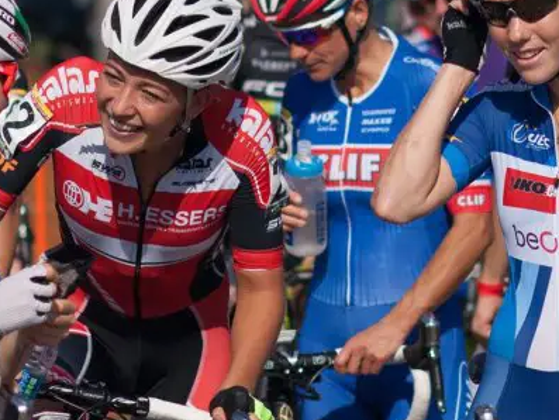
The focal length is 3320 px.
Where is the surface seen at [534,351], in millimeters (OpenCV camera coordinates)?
(724, 402, 9457)

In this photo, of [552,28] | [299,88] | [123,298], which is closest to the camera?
[552,28]

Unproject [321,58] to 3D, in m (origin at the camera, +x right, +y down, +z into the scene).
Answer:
(0.16, -0.58, 12.77)

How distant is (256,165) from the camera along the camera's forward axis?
408 inches

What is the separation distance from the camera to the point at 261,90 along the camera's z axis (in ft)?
53.6

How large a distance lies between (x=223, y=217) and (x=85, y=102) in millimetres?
571

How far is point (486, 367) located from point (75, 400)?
129cm

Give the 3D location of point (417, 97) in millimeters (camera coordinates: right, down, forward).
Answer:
(527, -428, 12727)

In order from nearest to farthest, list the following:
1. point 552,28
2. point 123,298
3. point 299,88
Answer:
1. point 552,28
2. point 123,298
3. point 299,88

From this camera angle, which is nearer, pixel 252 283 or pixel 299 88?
pixel 252 283

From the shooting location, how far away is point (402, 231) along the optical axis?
41.9ft

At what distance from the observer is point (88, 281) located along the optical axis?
11.2m

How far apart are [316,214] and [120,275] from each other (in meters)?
1.92

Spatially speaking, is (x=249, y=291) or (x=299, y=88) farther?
(x=299, y=88)

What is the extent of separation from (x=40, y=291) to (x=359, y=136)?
4984 millimetres

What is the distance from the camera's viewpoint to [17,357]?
921 cm

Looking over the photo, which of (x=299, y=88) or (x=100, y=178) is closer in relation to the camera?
(x=100, y=178)

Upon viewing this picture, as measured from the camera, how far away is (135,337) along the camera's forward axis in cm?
1115

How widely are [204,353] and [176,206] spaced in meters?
0.82

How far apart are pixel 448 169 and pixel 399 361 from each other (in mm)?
2196

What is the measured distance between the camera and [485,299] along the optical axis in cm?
1362

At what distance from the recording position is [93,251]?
1092cm

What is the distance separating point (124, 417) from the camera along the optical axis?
10121 mm
